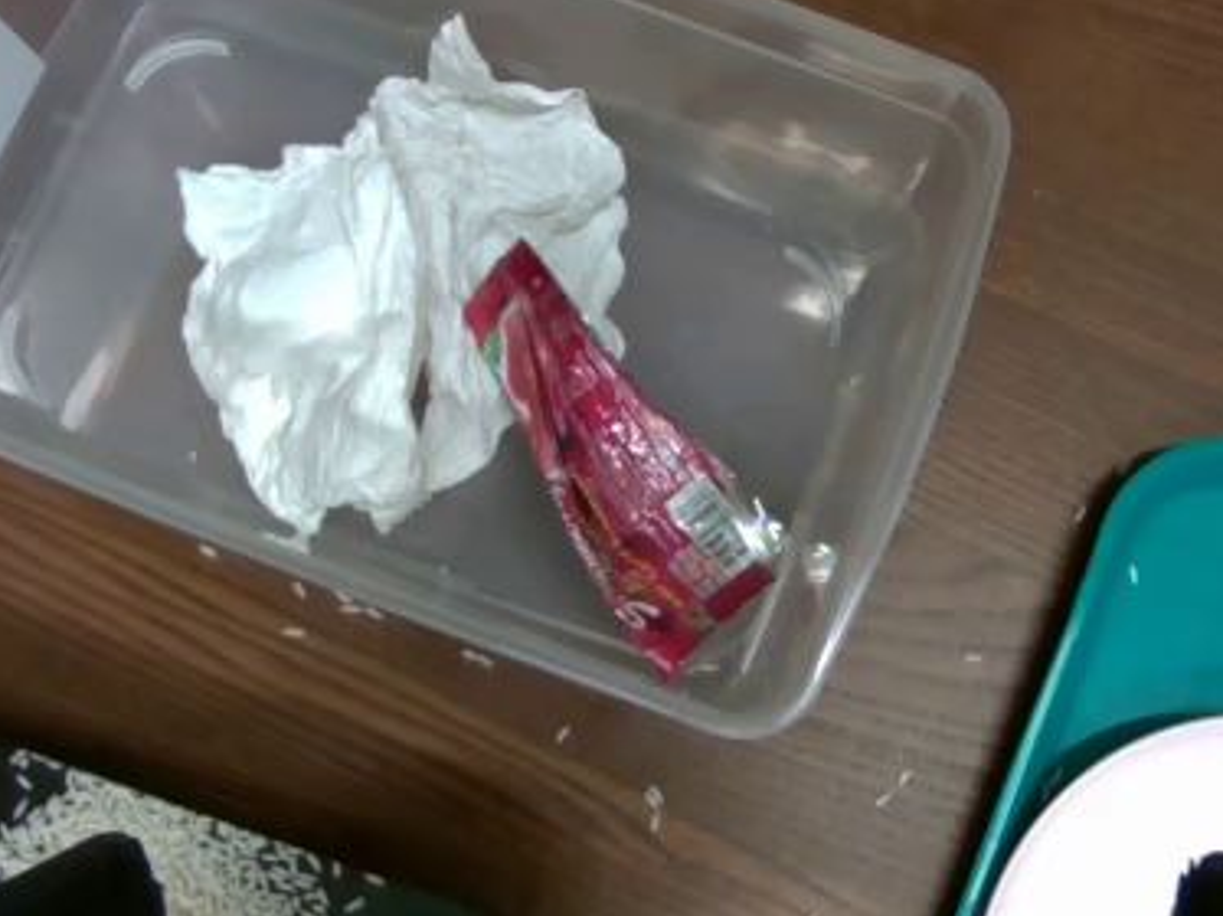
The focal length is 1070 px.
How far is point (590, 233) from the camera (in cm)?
35.8
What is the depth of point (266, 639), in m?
0.36
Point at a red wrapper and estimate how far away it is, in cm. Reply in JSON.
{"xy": [678, 547], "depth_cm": 34.3}
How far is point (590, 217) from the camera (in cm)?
35.8
